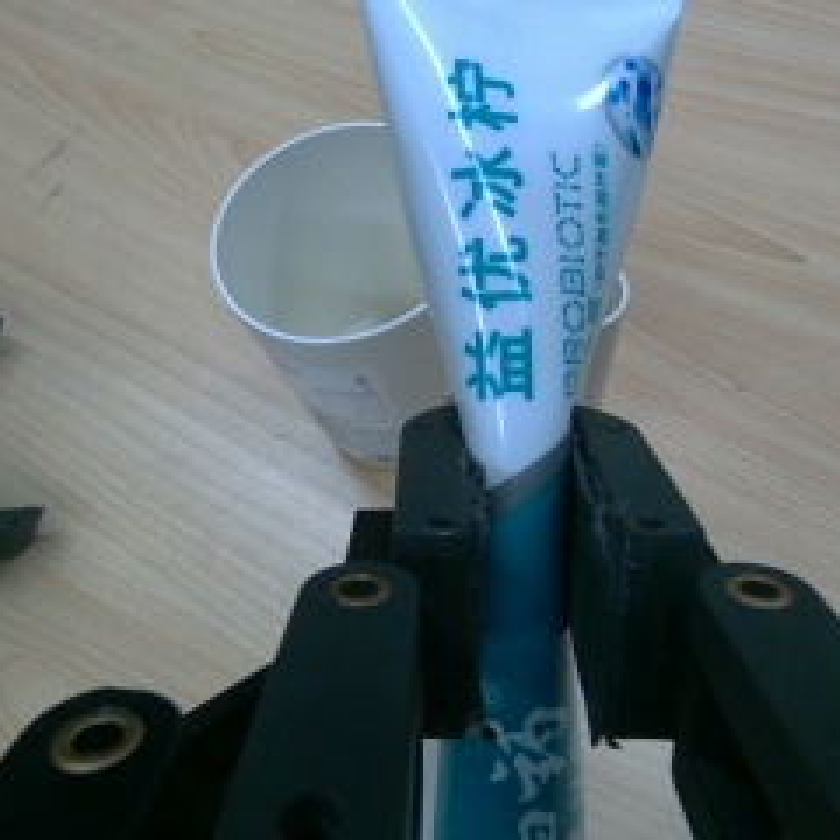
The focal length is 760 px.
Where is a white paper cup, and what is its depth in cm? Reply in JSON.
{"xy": [316, 299], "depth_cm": 26.6}
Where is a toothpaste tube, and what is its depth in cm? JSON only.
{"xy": [530, 194], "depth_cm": 8.8}
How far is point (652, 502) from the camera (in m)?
0.08
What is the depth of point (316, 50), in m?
0.39
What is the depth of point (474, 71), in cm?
8.7
